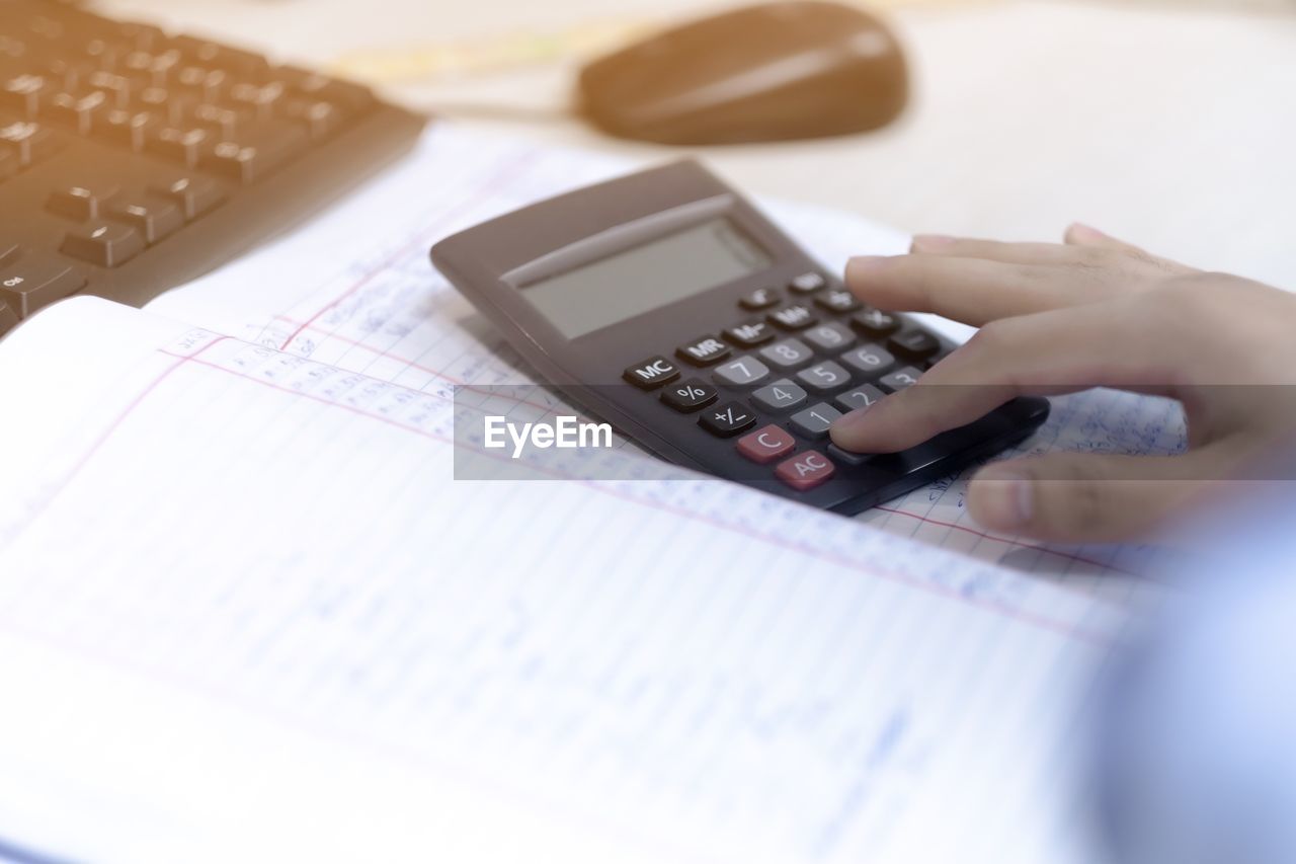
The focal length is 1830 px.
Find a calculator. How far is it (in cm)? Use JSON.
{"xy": [712, 337], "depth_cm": 33.9}
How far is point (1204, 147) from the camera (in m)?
0.455
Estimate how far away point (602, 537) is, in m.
0.282
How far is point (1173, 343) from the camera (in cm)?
30.4
